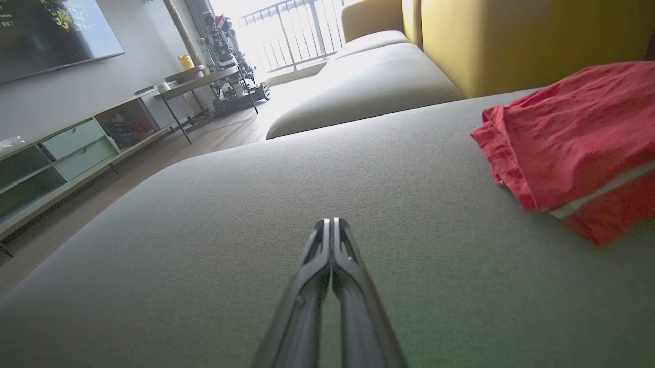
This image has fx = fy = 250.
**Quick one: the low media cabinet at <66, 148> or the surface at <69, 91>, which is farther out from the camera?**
surface at <69, 91>

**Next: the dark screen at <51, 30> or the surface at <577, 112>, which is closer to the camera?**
surface at <577, 112>

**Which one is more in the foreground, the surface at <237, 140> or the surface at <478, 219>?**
surface at <478, 219>

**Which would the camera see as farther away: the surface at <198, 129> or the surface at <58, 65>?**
surface at <198, 129>

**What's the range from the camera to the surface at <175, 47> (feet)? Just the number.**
10.0

